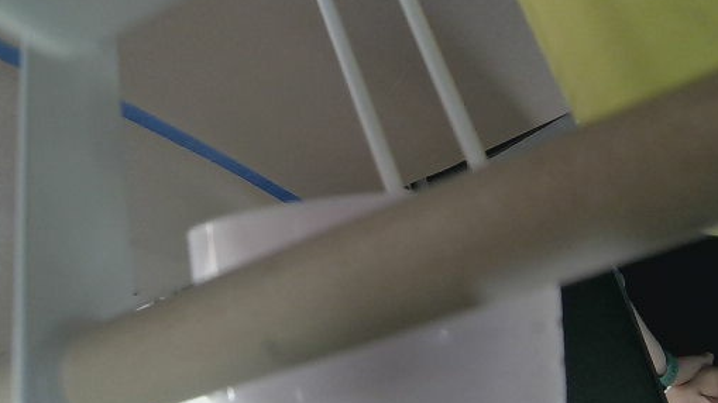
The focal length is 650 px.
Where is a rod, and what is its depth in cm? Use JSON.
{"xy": [628, 186], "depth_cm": 5.5}
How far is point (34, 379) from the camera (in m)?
0.079
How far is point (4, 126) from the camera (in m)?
0.307
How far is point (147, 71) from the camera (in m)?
0.292
